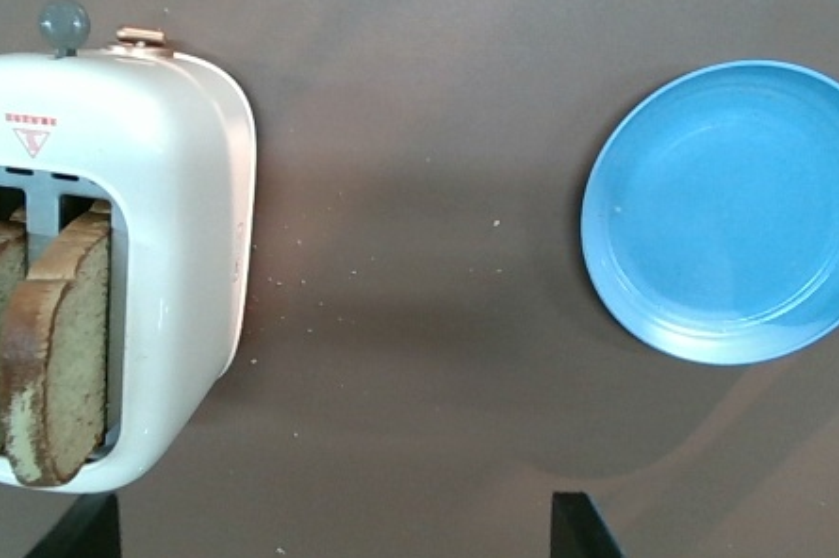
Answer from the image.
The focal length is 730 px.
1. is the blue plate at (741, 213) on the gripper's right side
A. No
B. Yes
B.
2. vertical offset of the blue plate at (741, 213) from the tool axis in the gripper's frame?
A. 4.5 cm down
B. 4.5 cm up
B.
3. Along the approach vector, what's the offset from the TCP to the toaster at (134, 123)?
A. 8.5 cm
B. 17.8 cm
B.
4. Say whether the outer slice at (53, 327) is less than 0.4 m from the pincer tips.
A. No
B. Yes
B.
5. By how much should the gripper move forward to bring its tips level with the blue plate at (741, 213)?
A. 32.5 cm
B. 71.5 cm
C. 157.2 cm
A.
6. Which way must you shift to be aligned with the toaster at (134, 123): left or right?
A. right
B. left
B.
